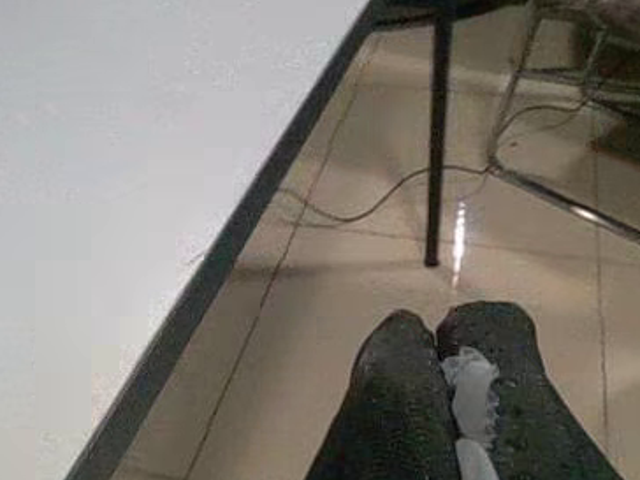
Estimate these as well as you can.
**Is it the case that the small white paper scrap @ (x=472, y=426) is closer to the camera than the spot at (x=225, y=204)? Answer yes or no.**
yes

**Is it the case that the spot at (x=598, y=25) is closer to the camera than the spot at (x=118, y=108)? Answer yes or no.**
no

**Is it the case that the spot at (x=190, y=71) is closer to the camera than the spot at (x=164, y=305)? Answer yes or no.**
no

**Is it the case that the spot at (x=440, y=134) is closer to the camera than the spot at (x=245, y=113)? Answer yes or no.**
no

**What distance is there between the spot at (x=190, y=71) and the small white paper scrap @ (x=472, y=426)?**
about 10.8in

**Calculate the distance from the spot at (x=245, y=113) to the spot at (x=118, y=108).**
about 2.0in

